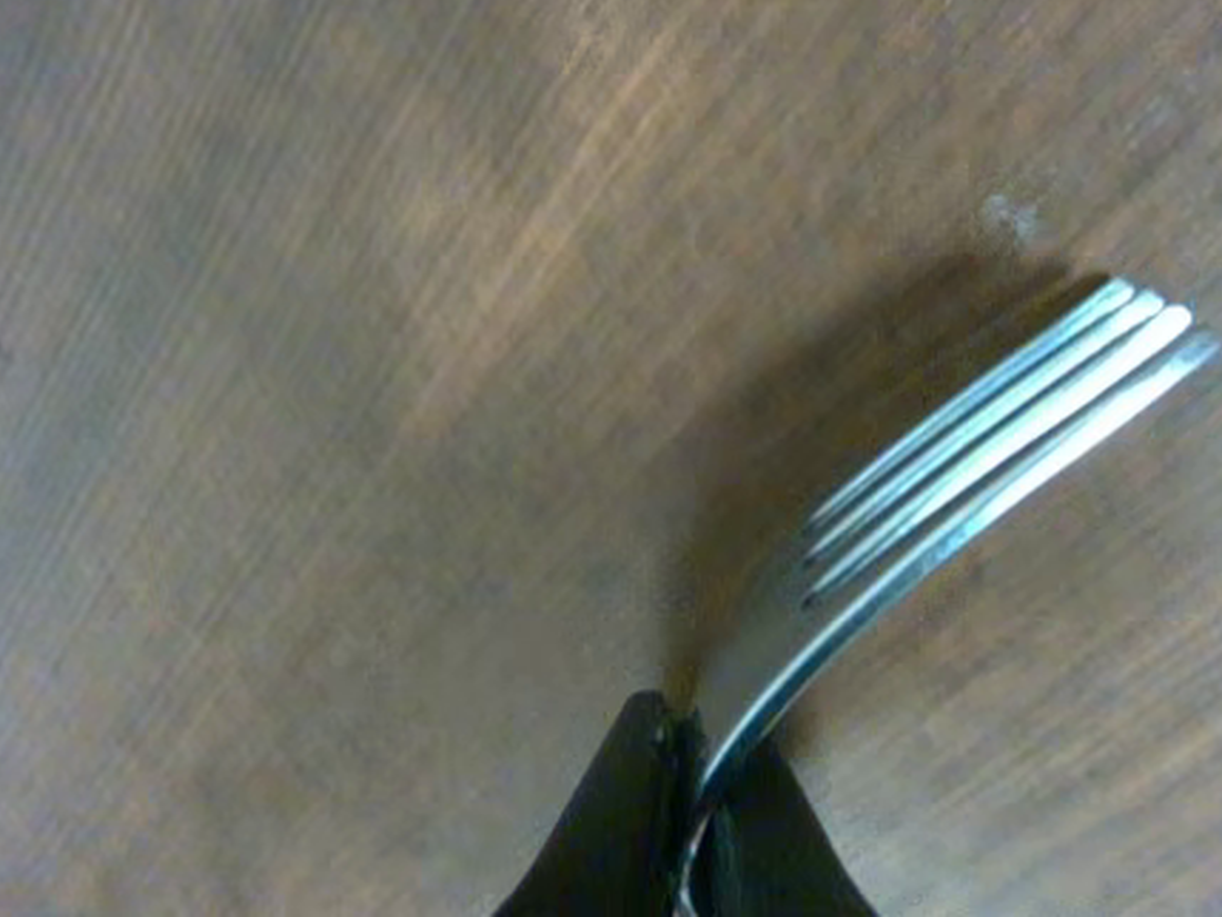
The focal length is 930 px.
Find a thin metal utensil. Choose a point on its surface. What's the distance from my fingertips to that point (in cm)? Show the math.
Where the fingertips would meet: pixel (684, 740), depth ≈ 9.5 cm
Thin metal utensil: pixel (1115, 351), depth ≈ 7.8 cm
Forward = object depth - fingertip depth = 7.8 - 9.5 = -1.7 cm
Right of the fingertips ≈ 3.6 cm
Down from the fingertips ≈ -3.9 cm
Straight-line distance = sqrt(forward^2 + right^2 + down^2) = sqrt((-1.7)^2 + 3.6^2 + (-3.9)^2) = 5.6 cm
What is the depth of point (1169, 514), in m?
0.08
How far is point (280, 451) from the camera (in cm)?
10.8
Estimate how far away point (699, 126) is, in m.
0.09
